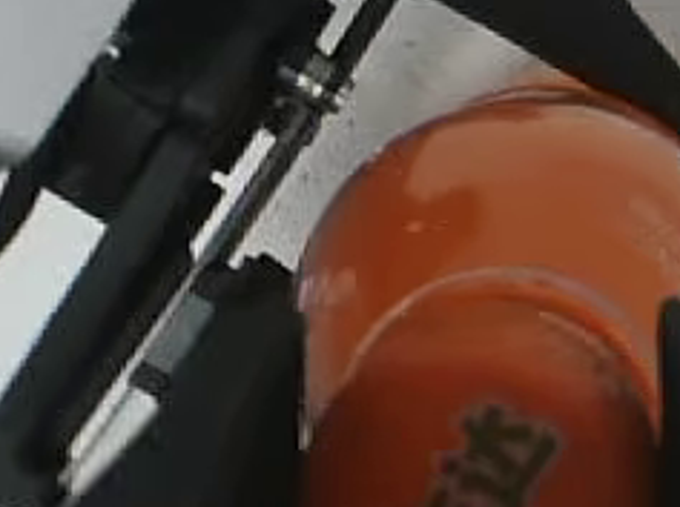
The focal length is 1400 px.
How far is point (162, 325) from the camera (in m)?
0.22
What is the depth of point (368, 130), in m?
0.35
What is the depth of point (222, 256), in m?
0.23
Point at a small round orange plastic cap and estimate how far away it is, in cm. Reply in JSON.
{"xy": [477, 502], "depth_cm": 10.4}
